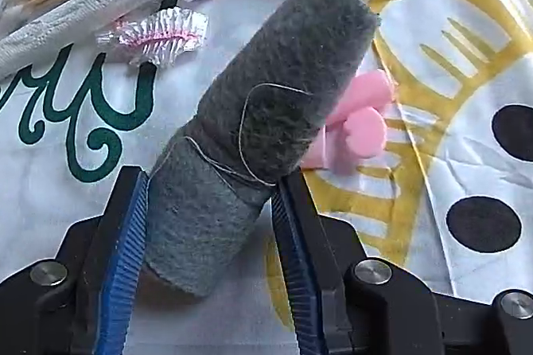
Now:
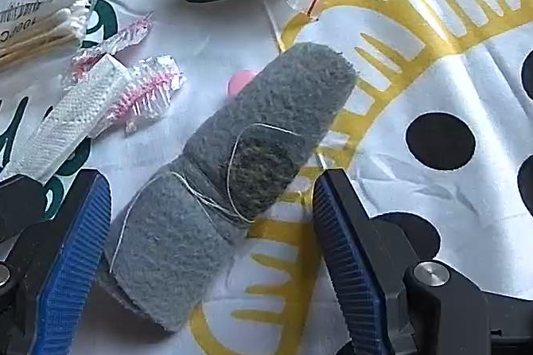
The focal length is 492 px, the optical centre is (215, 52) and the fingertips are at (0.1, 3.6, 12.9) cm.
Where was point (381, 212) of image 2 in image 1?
[467, 194]
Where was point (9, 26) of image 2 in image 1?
out of view
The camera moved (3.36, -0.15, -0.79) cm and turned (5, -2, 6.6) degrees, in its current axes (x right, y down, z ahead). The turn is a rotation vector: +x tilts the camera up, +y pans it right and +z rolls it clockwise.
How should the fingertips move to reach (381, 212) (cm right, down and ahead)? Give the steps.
Match in image 1: (467, 194)
Lens distortion: too large to triangulate
Estimated depth ≈ 11.7 cm
Right of the camera ≈ 4.3 cm
Down from the camera ≈ 4.1 cm
From the fingertips = (right, down, depth) - fingertips = (4.3, 4.1, 11.7) - (0.1, 3.6, 12.9) = (4.2, 0.5, -1.2) cm
Would closing now pinch that exact spot? maybe
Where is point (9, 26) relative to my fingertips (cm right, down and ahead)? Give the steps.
Match in image 1: out of view, so can't triangulate
Estimated depth ≈ 24.0 cm
Right of the camera ≈ -10.8 cm
Down from the camera ≈ -1.3 cm
From the fingertips = (right, down, depth) - fingertips = (-10.8, -1.3, 24.0) - (0.1, 3.6, 12.9) = (-10.9, -4.9, 11.1) cm
Would closing now pinch that exact spot? no
